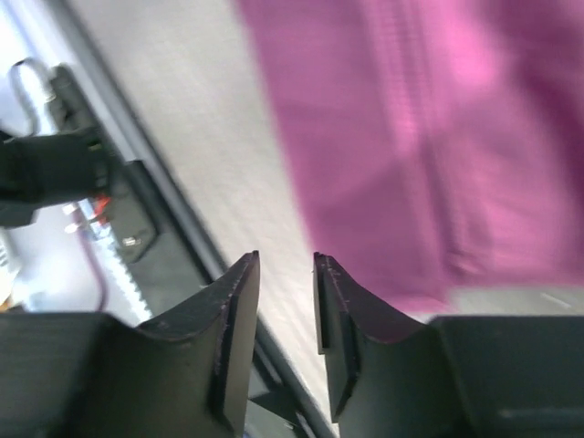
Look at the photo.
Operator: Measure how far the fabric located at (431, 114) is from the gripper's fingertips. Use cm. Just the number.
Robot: 9.4
